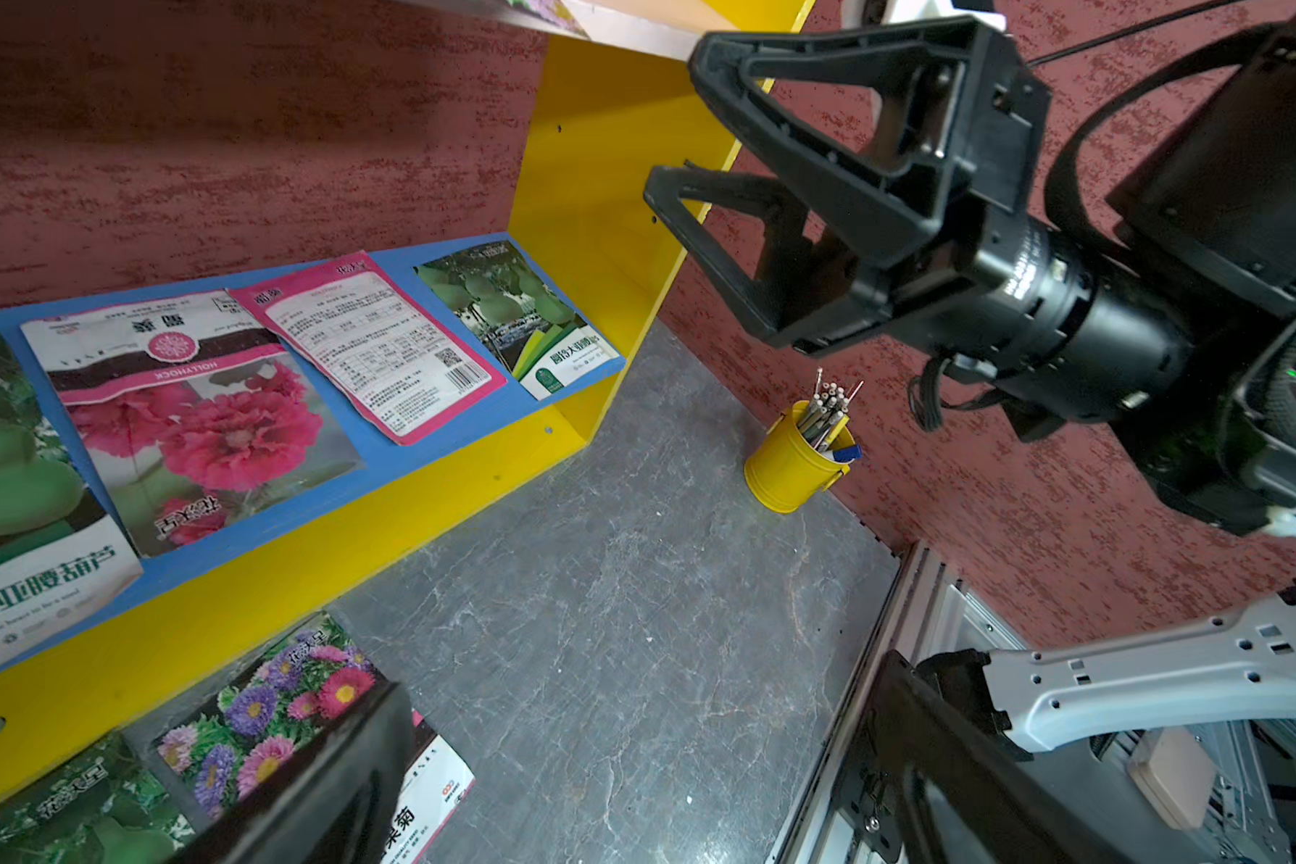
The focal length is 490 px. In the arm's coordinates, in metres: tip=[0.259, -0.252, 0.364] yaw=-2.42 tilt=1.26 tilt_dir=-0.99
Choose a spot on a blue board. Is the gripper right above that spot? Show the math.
Blue board: at (389, 460)
Going straight down, the gripper lands at: (443, 858)
Gap right in the image ≈ -0.100 m
Gap up in the image ≈ 0.184 m
Image right, in the arm's axes = (cos(yaw), sin(yaw)) = (cos(-2.42), sin(-2.42)) = (-0.751, -0.661)
Image up, in the arm's axes = (-sin(yaw), cos(yaw)) = (0.661, -0.751)
Move = gap right × image right + gap up × image up = -0.100 × (-0.751, -0.661) + 0.184 × (0.661, -0.751) = (0.197, -0.072) m
Target = tip + move = (0.259, -0.252) + (0.197, -0.072) = (0.456, -0.324) m
Distance to move = √(0.197² + (-0.072)²) = 0.210 m
Lined up (within 0.02 m)? 0.210 ≥ 0.02, so no
